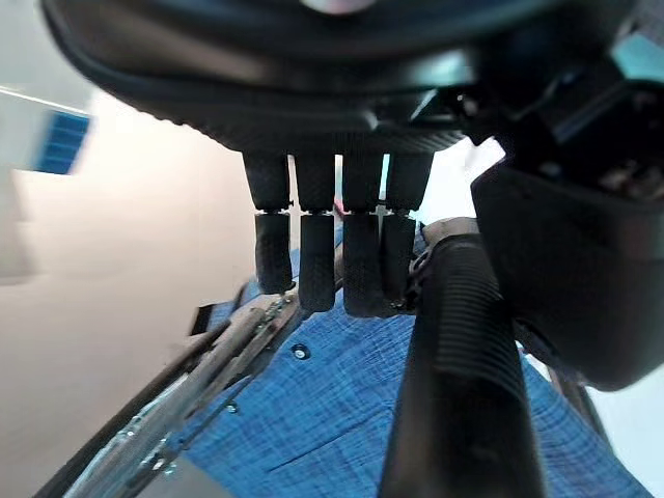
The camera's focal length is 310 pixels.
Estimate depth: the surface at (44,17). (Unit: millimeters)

45 mm.

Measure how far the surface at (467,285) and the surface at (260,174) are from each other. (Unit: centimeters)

8.0 cm.

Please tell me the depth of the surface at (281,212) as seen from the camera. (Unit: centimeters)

12.9 cm.

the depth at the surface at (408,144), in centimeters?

7.4 cm.

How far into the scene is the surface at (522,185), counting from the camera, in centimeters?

5.4 cm.

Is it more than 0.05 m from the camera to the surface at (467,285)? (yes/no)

Yes.

